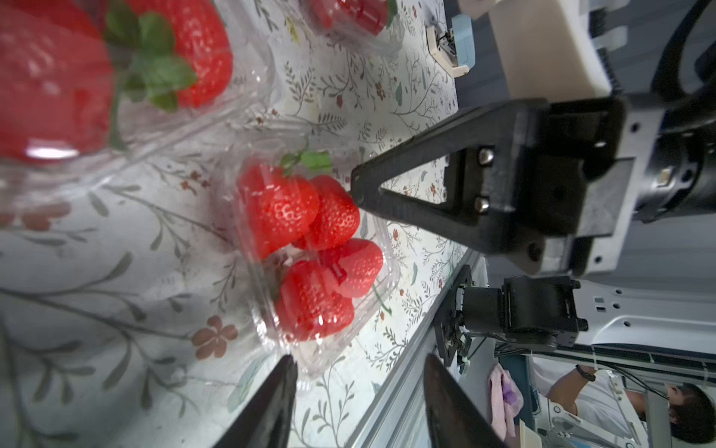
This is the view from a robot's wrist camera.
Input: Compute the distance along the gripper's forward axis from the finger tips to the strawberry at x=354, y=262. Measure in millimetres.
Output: 54 mm
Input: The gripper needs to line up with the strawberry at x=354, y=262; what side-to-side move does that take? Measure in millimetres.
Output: left 2 mm
